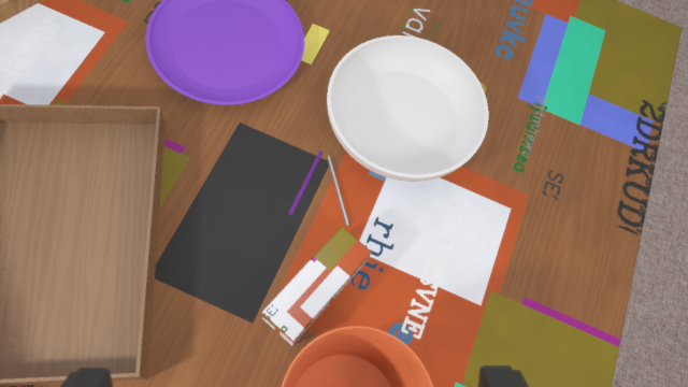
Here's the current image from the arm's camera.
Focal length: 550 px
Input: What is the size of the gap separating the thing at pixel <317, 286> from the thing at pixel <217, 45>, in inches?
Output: 5.4
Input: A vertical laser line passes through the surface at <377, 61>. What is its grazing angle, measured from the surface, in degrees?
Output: 41
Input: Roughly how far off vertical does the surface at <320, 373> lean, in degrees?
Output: 90
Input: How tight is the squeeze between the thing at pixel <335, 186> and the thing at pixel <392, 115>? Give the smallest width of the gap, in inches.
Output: 0.6
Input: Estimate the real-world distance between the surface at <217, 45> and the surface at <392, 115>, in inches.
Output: 6.7
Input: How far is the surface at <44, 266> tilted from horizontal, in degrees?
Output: 0
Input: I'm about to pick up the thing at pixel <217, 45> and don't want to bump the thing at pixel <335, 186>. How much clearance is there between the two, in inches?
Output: 2.9
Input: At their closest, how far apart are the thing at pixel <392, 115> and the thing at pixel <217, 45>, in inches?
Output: 1.4
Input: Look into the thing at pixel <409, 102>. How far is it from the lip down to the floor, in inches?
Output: 1.1
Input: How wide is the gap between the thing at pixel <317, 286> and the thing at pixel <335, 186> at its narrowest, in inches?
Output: 0.4
